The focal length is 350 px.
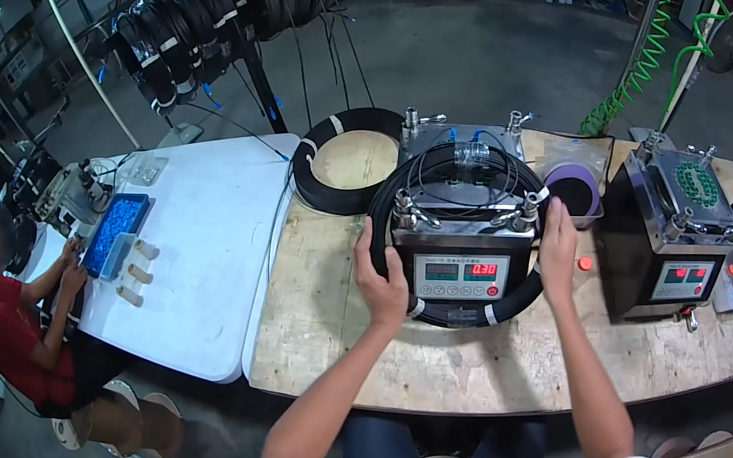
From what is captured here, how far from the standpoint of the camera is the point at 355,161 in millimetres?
898

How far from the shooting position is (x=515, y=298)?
1.640 feet

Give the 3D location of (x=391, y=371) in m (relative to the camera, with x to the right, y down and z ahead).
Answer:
(0.041, 0.270, 0.612)

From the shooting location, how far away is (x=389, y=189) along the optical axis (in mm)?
478

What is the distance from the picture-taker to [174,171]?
1.09m

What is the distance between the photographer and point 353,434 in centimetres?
61.3

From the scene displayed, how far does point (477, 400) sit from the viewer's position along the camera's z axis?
0.55 m

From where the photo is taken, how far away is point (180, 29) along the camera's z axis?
56.6cm

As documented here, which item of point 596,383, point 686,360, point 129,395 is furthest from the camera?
point 129,395

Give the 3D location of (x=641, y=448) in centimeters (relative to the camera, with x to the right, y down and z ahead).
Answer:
(111.7, 94.2, 86.9)

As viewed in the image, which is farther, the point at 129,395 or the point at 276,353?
the point at 129,395

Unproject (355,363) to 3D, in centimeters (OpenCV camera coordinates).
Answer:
(-1.8, 18.7, 45.5)

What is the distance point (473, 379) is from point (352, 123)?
0.73 meters

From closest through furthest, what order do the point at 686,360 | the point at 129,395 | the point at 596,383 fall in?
the point at 596,383 < the point at 686,360 < the point at 129,395

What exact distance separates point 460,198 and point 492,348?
1.056ft

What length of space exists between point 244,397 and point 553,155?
5.398ft

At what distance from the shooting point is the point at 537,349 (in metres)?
0.58

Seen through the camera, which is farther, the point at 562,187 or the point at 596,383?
the point at 562,187

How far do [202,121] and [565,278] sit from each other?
289.4 centimetres

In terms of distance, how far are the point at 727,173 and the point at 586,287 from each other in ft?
2.69

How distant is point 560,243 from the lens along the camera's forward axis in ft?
1.39

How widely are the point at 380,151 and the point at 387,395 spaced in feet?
1.99

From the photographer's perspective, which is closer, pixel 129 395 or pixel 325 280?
pixel 325 280
